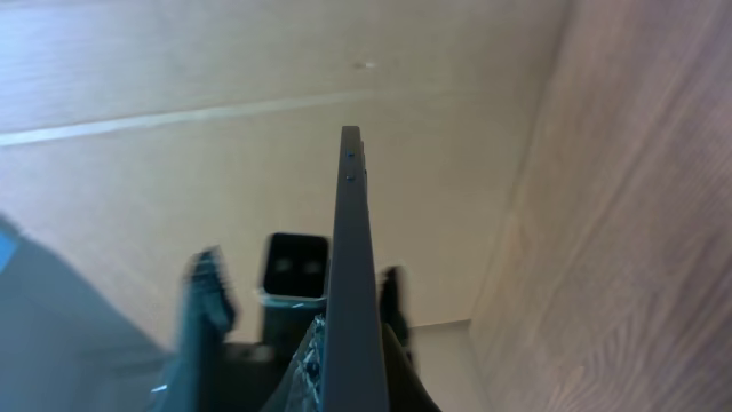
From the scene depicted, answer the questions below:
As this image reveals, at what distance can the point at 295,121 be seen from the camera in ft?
1.520

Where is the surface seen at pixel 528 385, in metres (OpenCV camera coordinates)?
(0.292, 0.317, 0.647)

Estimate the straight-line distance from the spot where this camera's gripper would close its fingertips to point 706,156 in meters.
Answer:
0.319

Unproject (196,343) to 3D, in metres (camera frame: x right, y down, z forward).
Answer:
(-0.059, 0.050, 0.131)

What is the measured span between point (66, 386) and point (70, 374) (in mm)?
55

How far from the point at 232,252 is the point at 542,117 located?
515mm

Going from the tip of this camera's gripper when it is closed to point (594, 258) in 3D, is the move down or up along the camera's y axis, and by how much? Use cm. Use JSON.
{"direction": "down", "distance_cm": 2.6}

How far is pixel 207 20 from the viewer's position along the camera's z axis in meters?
0.370

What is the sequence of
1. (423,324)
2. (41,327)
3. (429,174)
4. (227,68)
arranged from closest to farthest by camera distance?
(227,68)
(429,174)
(423,324)
(41,327)

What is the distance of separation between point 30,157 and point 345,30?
426 millimetres

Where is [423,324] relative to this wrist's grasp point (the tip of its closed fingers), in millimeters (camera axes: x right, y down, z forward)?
(149, 257, 809)

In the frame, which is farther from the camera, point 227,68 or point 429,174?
point 429,174

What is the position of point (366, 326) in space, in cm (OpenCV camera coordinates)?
(0.1, 2.5, 7.5)

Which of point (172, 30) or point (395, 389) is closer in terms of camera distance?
point (395, 389)

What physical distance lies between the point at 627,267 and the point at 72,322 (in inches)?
70.81

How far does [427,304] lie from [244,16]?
67.5 cm

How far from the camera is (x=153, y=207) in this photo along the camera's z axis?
0.541 meters

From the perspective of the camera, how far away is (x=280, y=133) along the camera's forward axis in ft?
1.553

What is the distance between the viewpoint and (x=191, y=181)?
514 mm

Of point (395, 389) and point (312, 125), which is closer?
point (395, 389)

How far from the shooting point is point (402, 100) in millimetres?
459

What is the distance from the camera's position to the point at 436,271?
74.2cm

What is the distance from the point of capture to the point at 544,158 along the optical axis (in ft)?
1.605

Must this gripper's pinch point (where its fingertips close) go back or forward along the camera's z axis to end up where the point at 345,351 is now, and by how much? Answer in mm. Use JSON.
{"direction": "back", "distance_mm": 27}

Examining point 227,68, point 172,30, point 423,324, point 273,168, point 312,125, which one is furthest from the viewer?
point 423,324

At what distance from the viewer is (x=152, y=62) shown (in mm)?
394

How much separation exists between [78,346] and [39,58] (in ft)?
5.144
